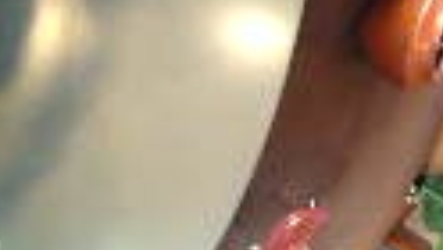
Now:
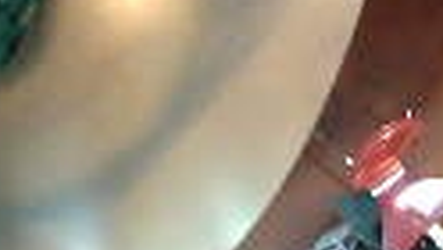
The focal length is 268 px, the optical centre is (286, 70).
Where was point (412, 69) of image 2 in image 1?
[320, 158]
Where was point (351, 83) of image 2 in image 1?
[261, 171]
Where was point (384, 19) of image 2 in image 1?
[294, 113]
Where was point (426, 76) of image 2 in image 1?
[334, 164]
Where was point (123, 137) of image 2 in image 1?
out of view
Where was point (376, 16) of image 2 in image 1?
[288, 110]
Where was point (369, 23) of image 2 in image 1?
[280, 116]
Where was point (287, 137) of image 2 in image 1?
out of view
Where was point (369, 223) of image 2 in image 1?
out of view
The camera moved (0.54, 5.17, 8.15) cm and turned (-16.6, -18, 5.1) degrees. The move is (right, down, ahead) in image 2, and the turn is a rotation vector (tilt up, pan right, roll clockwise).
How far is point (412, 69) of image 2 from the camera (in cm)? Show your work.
Same point in image 1: (320, 158)
Lens distortion: too large to triangulate
Depth ≈ 172.8 cm
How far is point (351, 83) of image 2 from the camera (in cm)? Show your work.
Same point in image 1: (261, 171)
Lens distortion: small
Corrected for the turn = (261, 171) rotated by (16.6, 18, -5.1) degrees = (351, 88)
Parallax in y = 88 - 83 = 5 px, too small to triangulate
Depth ≈ 145.2 cm
